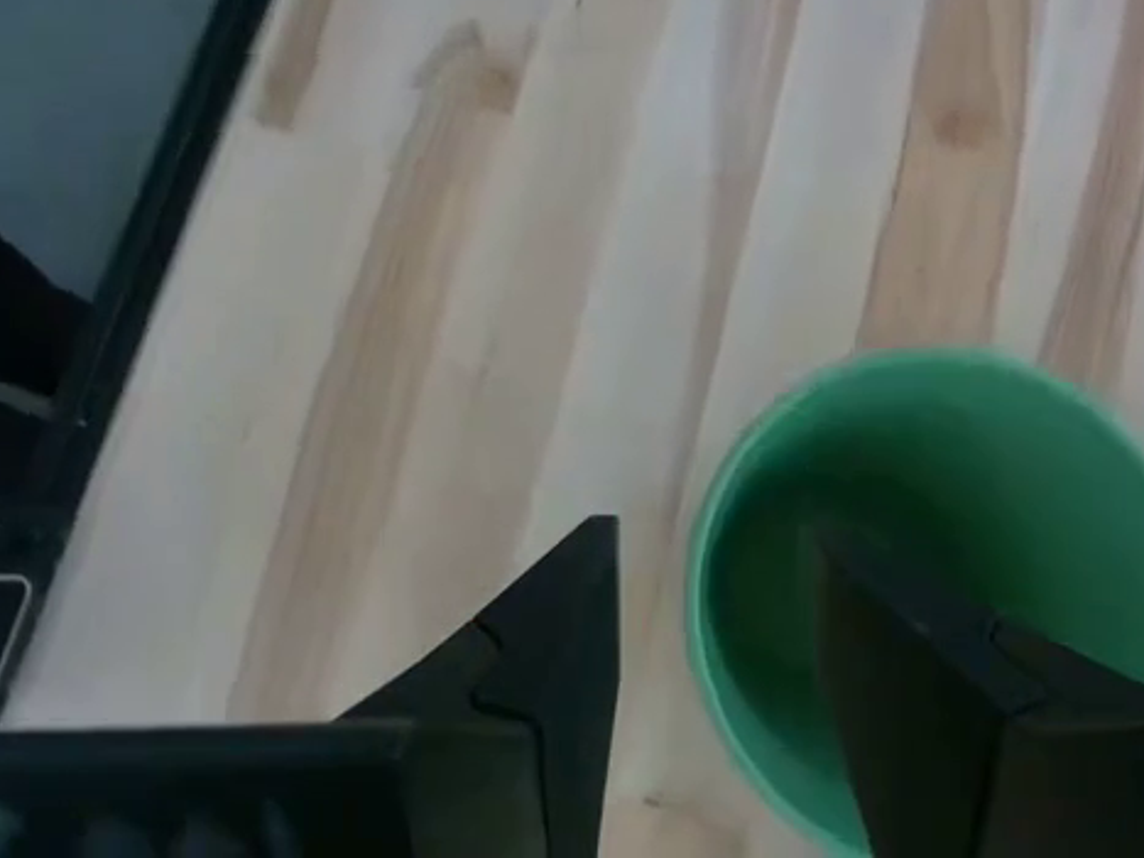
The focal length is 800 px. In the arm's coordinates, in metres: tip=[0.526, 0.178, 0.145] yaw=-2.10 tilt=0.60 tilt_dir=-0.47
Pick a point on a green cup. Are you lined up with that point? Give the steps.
Green cup: at (932, 444)
Spot straight below the gripper: (704, 581)
Error right in the image ≈ 0.048 m
Error up in the image ≈ 0.027 m
Image right, in the arm's axes = (cos(yaw), sin(yaw)) = (cos(-2.10), sin(-2.10)) = (-0.505, -0.863)
Image up, in the arm's axes = (-sin(yaw), cos(yaw)) = (0.863, -0.505)
Move = error right × image right + error up × image up = 0.048 × (-0.505, -0.863) + 0.027 × (0.863, -0.505) = (-0.001, -0.055) m
Target = tip + move = (0.526, 0.178) + (-0.001, -0.055) = (0.525, 0.123) m
Distance to move = √((-0.001)² + (-0.055)²) = 0.055 m
Lined up (within 0.02 m)? 0.055 ≥ 0.02, so no
